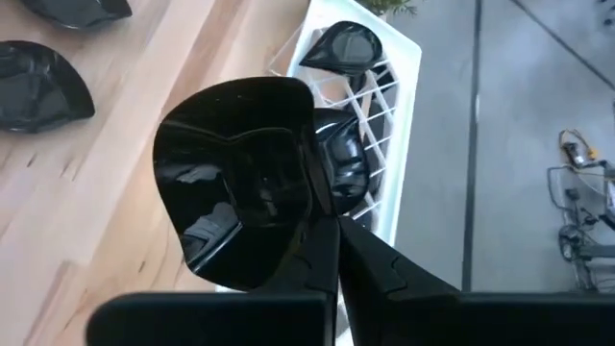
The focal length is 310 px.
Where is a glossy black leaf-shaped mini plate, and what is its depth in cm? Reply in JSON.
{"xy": [45, 97], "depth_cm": 29.0}
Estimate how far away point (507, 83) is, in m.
2.43
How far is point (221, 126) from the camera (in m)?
0.14
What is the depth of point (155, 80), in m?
0.37
